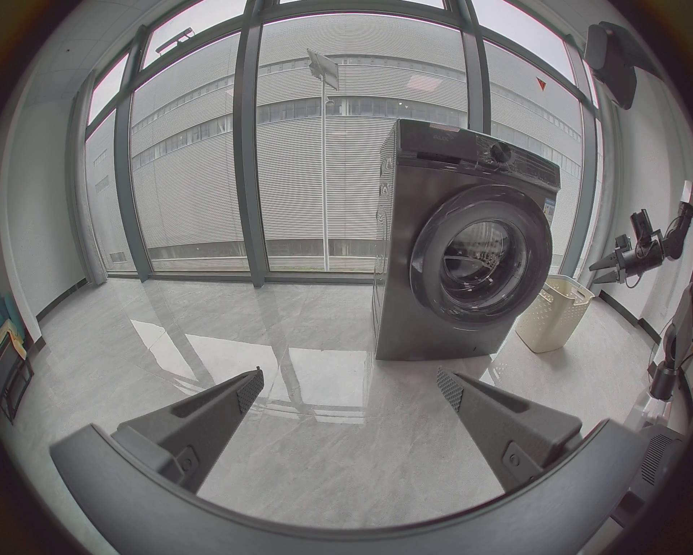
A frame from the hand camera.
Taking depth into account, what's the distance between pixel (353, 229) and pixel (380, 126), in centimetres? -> 69.4 centimetres.
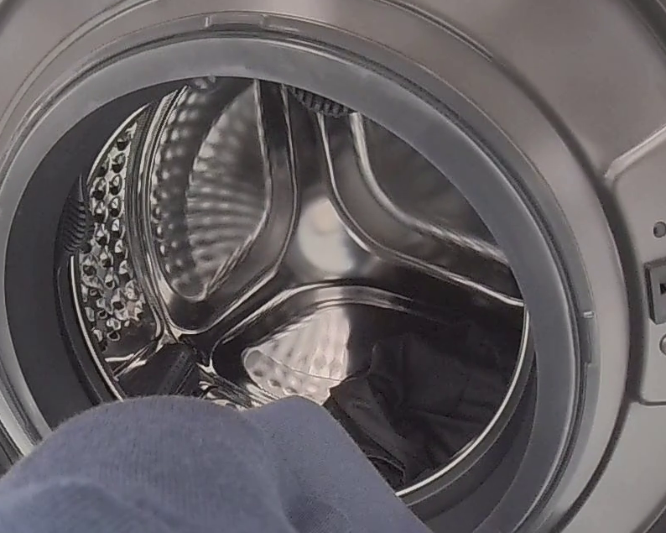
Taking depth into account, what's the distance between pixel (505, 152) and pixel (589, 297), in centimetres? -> 5.8 centimetres.
